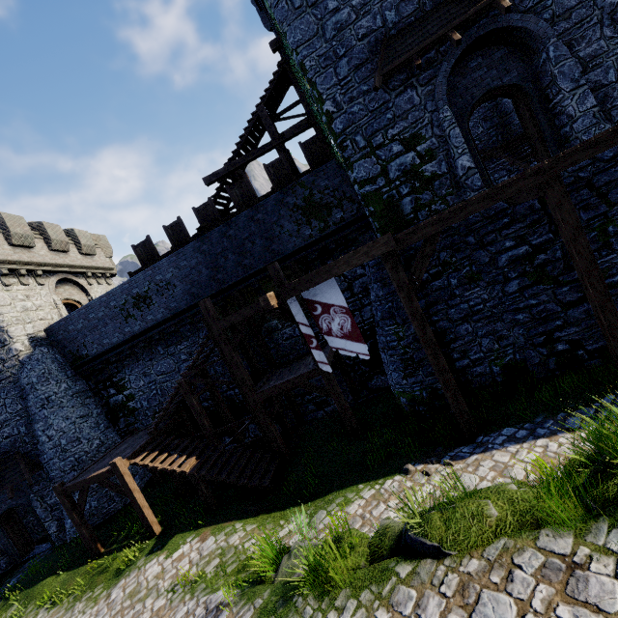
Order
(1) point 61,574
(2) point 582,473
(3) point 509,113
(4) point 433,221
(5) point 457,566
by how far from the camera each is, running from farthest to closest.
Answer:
(3) point 509,113 → (1) point 61,574 → (4) point 433,221 → (2) point 582,473 → (5) point 457,566

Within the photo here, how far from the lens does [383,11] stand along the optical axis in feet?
31.7

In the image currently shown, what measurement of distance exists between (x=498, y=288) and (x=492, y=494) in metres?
7.01

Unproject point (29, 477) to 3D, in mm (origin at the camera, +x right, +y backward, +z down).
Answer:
(-13252, -14648, 7988)

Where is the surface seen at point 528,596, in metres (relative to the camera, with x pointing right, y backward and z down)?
(2.25, -3.17, 2.95)

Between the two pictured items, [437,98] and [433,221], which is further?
[437,98]

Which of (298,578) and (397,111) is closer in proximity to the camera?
(298,578)

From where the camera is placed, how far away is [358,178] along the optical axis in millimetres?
10844

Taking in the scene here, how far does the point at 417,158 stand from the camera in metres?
10.2

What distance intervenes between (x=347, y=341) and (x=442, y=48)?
9.43 meters

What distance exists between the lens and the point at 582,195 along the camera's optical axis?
29.5ft

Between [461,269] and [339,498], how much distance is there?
7847 mm

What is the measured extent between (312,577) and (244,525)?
17.9 feet

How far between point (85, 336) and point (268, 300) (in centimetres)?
1331

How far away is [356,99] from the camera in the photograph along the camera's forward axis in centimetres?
1033

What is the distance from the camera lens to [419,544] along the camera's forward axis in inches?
175

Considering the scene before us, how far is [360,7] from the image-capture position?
32.1 feet

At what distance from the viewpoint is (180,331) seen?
15.8 metres

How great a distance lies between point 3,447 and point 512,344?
76.9 feet

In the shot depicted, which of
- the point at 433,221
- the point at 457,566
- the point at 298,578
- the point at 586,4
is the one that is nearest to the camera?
the point at 457,566

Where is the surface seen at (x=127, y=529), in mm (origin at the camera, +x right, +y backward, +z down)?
(-7237, -12352, 8820)

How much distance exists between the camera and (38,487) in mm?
15820

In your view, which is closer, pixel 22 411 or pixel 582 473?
pixel 582 473
